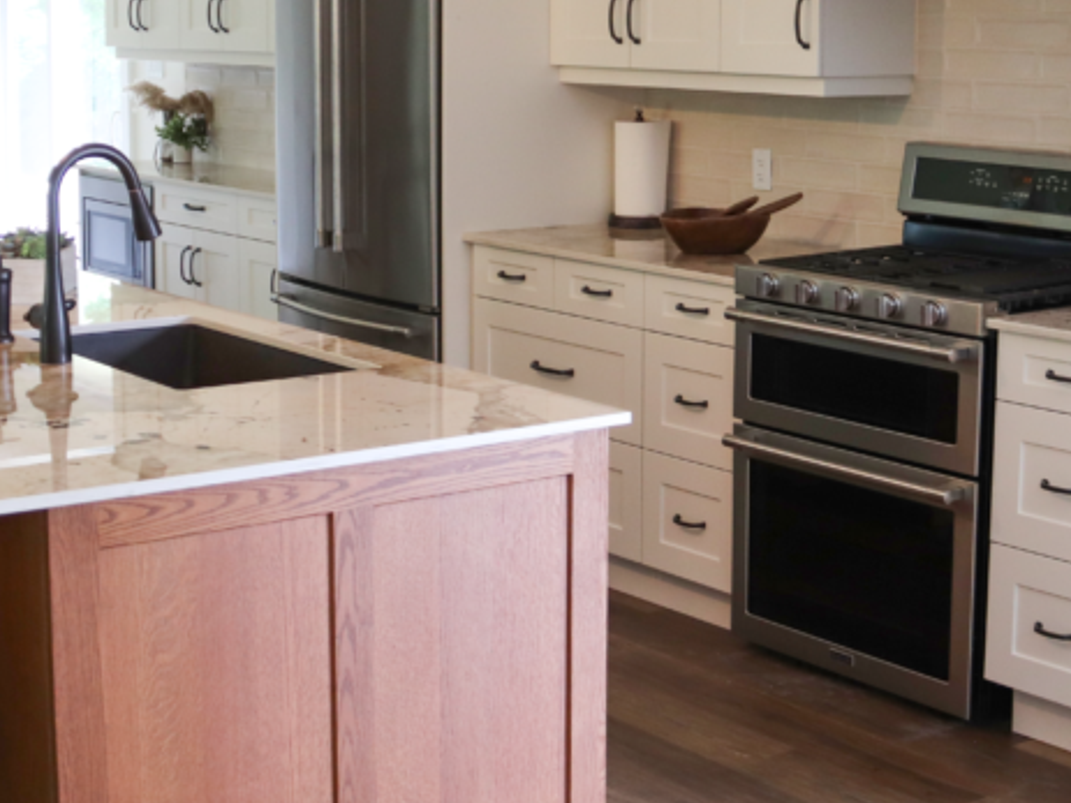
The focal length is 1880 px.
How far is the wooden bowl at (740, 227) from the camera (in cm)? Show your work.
Endpoints: (661, 218), (803, 197)
Physical size ≈ 36.4 cm
Size in pixels = √((803 − 661)² + (218 − 197)²) = 144 px
Depth = focal length × physical size ÷ size in pixels = 1880 × 36.4 ÷ 144 = 475.2 cm
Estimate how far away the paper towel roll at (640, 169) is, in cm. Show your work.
Endpoints: (643, 110), (637, 229)
Physical size ≈ 34.0 cm
Size in pixels = √((643 − 637)² + (229 − 110)²) = 119 px
Depth = focal length × physical size ÷ size in pixels = 1880 × 34.0 ÷ 119 = 537.1 cm
